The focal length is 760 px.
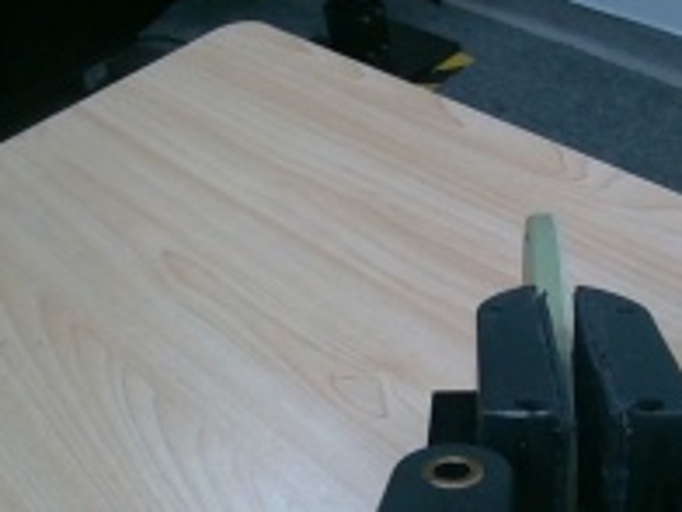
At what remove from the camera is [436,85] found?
152.7cm

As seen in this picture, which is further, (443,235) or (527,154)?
(527,154)

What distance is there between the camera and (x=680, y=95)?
4.483 feet

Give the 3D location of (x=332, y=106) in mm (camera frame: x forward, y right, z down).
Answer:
(467, -3, -89)

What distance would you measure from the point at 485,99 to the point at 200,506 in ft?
4.228

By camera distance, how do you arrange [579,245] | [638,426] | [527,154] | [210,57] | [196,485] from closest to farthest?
1. [638,426]
2. [196,485]
3. [579,245]
4. [527,154]
5. [210,57]

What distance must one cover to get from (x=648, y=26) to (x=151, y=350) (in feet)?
4.538

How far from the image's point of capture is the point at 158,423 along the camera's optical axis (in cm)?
32.2

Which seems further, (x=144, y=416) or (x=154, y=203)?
(x=154, y=203)

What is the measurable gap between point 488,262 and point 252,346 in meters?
0.113

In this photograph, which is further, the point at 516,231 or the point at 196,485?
the point at 516,231

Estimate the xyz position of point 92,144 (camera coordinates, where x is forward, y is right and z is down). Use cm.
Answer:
(47.8, -14.0, -6.4)

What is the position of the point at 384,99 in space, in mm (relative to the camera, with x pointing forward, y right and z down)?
(465, 28, -94)

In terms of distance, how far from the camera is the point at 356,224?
38.8cm

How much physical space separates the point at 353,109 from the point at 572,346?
379 mm

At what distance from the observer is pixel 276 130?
1.504 feet

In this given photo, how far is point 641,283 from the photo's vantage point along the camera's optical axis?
0.324 metres

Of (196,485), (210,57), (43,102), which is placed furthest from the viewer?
(43,102)

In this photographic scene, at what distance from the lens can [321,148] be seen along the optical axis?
0.440 metres

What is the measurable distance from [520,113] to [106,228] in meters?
1.129

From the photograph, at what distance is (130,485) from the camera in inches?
11.94

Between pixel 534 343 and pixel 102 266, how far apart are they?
1.111ft

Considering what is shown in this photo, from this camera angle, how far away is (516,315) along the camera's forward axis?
99 millimetres
